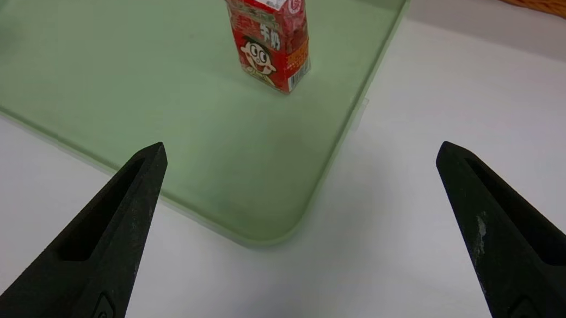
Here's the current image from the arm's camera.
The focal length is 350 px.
pixel [478, 167] camera range:
103 millimetres
pixel [234, 255] camera range:
248 millimetres
pixel [96, 210] camera range:
85 millimetres
pixel [344, 316] camera range:
227 millimetres
